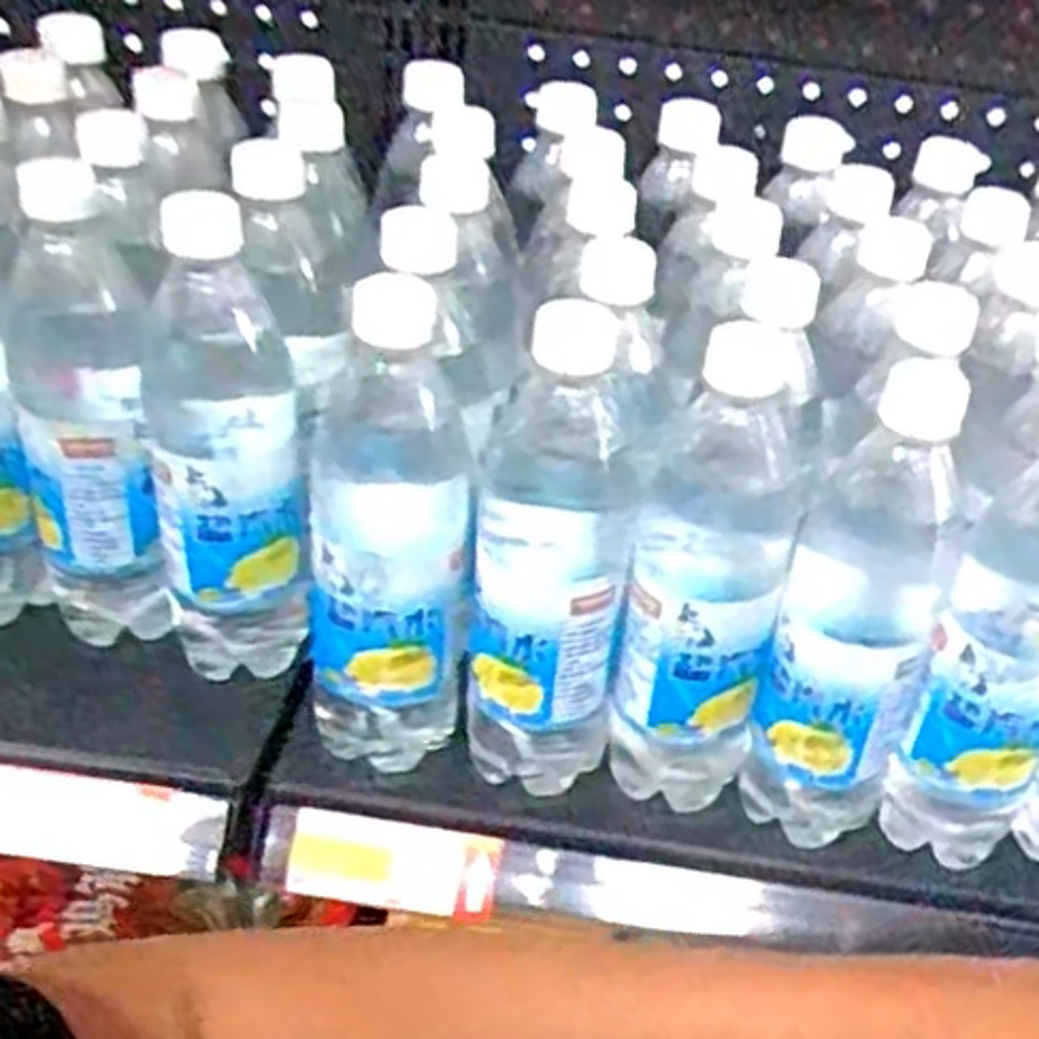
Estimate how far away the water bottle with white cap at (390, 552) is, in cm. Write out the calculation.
Opposite edges: (390, 270), (390, 775)
Actual size: about 22.3 cm
Size in pixels = 775 - 270 = 505 px
Focal length: about 1300 px
Depth = focal length * actual size / size in pixels = 1300 * 22.3 / 505 = 57.4 cm
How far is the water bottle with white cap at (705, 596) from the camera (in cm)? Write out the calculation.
Opposite edges: (763, 323), (651, 799)
Actual size: about 21.8 cm
Size in pixels = sqrt((763 - 651)^2 + (799 - 323)^2) = 489 px
Depth = focal length * actual size / size in pixels = 1300 * 21.8 / 489 = 58.0 cm
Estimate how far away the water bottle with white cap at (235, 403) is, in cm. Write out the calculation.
Opposite edges: (197, 189), (259, 680)
Actual size: about 23.5 cm
Size in pixels = sqrt((259 - 197)^2 + (680 - 189)^2) = 495 px
Depth = focal length * actual size / size in pixels = 1300 * 23.5 / 495 = 61.7 cm
